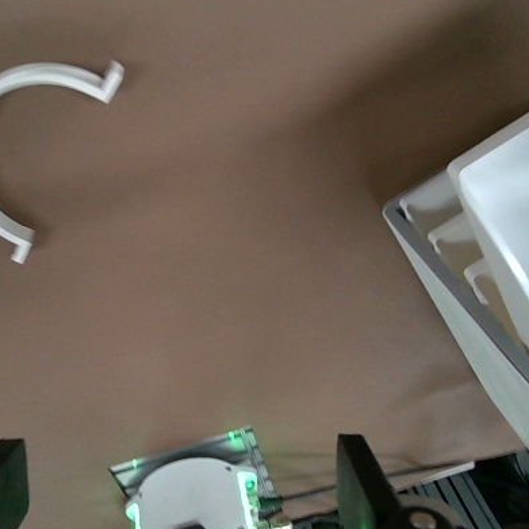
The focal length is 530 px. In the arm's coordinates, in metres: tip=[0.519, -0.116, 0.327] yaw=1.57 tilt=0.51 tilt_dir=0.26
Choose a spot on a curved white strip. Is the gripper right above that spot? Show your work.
Curved white strip: pixel (68, 76)
Spot straight below the gripper: (146, 107)
Error right in the picture ~ -0.058 m
Error up in the picture ~ 0.033 m
Picture right, in the arm's axes = (cos(yaw), sin(yaw)) = (cos(1.57), sin(1.57)) = (0.001, 1.000)
Picture up, in the arm's axes = (-sin(yaw), cos(yaw)) = (-1.000, 0.001)
Move = error right * picture right + error up * picture up = -0.058 * (0.001, 1.000) + 0.033 * (-1.000, 0.001) = (-0.033, -0.058) m
Goal = tip + move = (0.519, -0.116) + (-0.033, -0.058) = (0.486, -0.174) m
Distance to move = sqrt((-0.033)**2 + (-0.058)**2) = 0.067 m
Lined up (within 0.02 m)? 0.067 >= 0.02, so no
